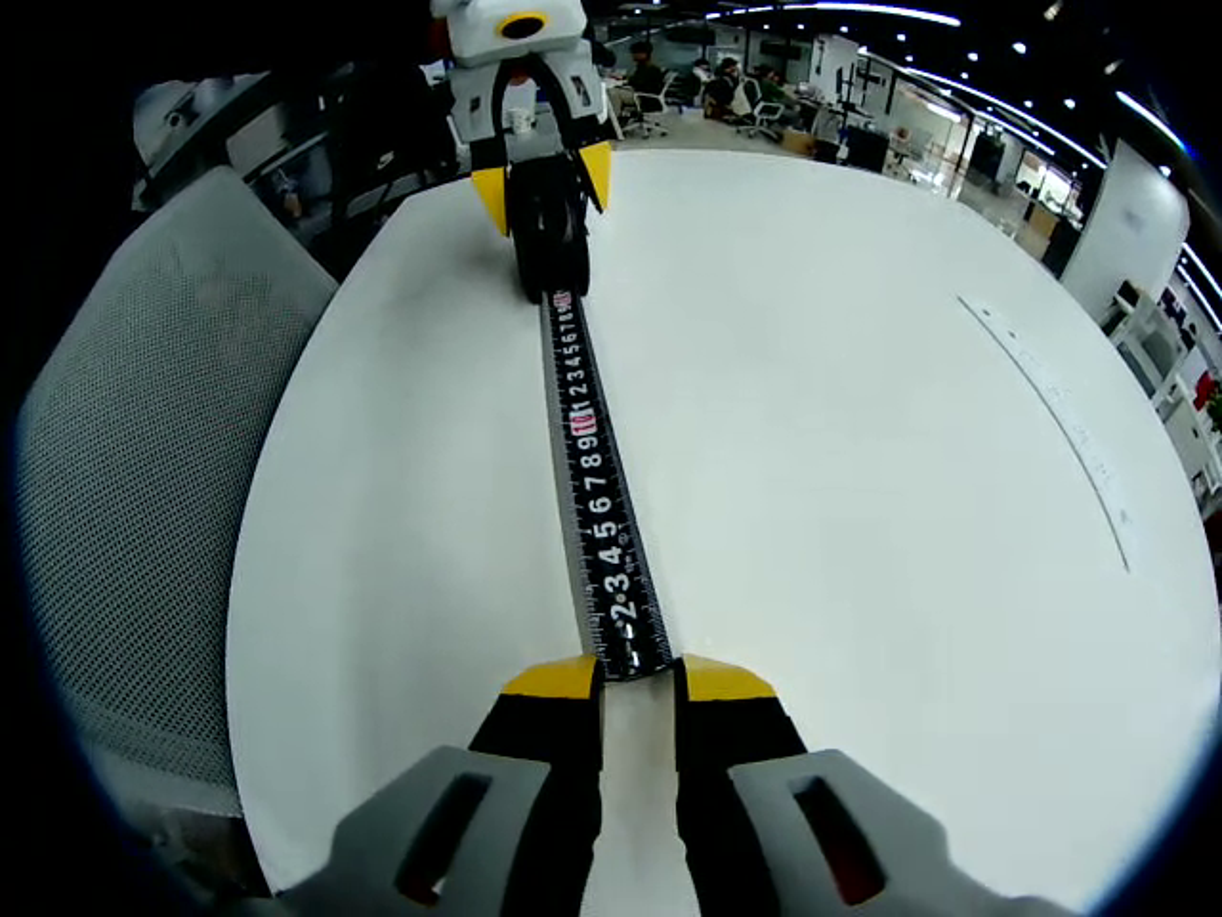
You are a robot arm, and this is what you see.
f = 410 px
How wide is the tape measure at (604, 545), for grasping purposes in millimeters? Roughly is fine. Answer in JSON.
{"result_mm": 27}

Camera-to-tape measure at (604, 545) range in millimeters? Roughly is fine. Answer in JSON.
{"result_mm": 139}

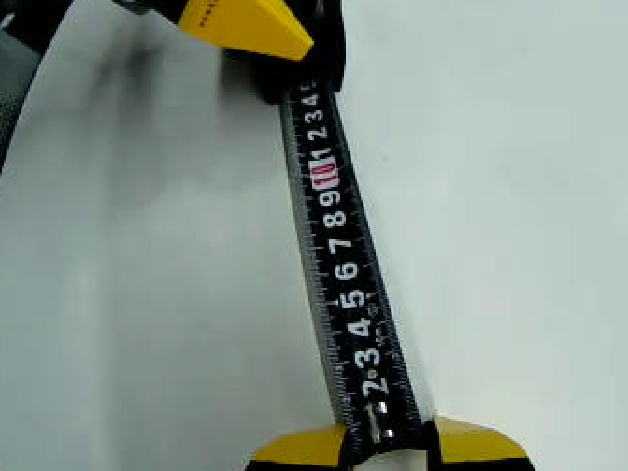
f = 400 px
Camera-to-tape measure at (371, 393) range in millimeters? Roughly is fine. Answer in JSON.
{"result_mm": 117}

